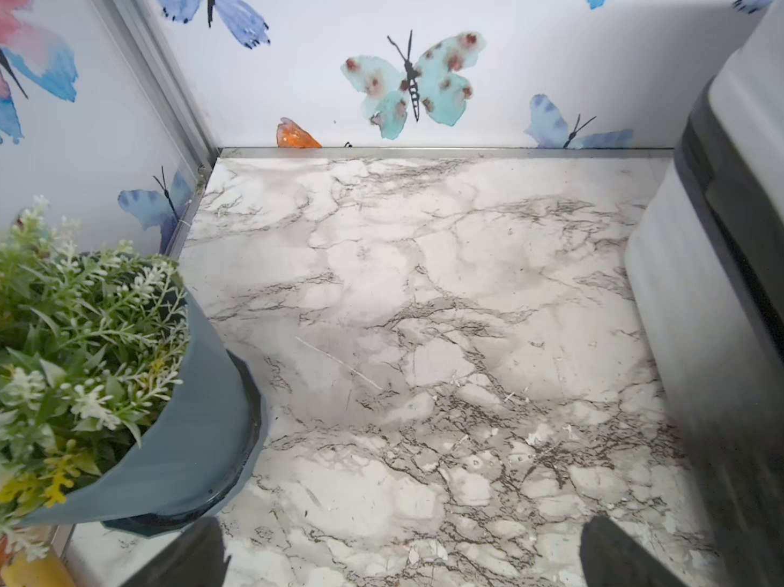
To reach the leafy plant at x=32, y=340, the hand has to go left.
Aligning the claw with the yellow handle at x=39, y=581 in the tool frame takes 9 inches to the left and 6 inches down.
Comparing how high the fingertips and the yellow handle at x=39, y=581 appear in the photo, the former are higher.
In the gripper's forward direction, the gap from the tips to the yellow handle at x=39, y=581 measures 3 inches.
